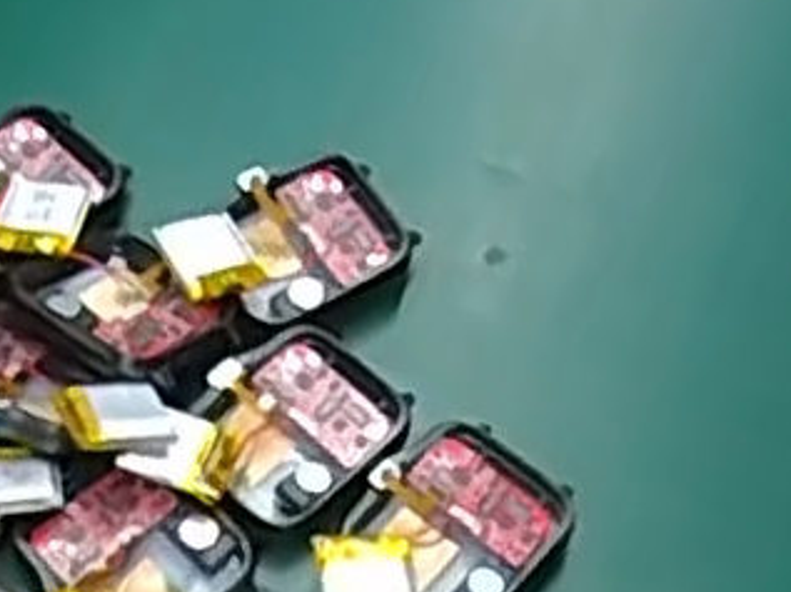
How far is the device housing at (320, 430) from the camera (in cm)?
35.3
